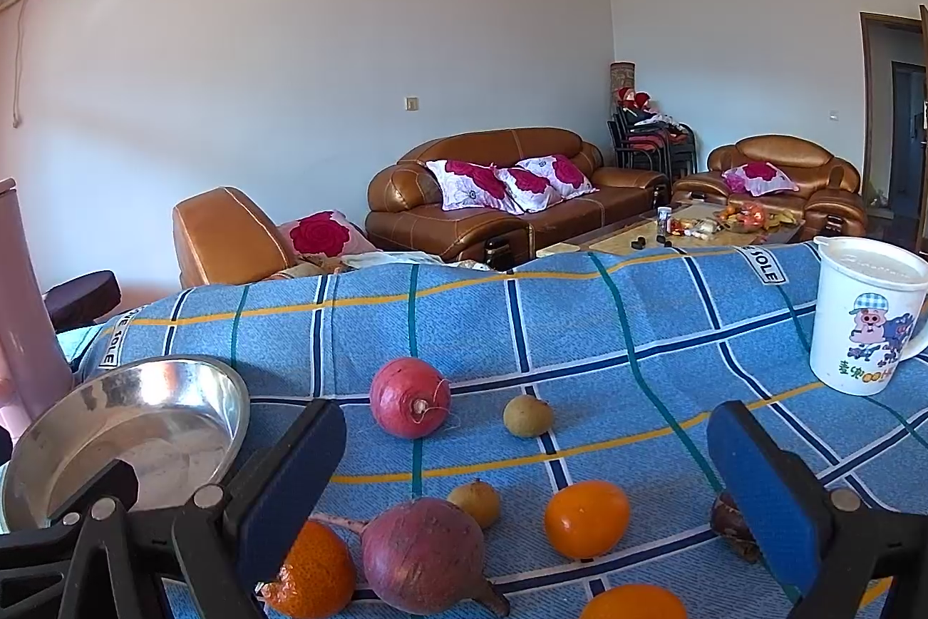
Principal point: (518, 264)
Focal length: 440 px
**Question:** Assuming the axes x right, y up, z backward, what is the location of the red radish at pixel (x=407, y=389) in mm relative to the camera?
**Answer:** (-68, -64, -239)

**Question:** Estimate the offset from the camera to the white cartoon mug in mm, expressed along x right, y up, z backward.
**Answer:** (223, -6, -214)

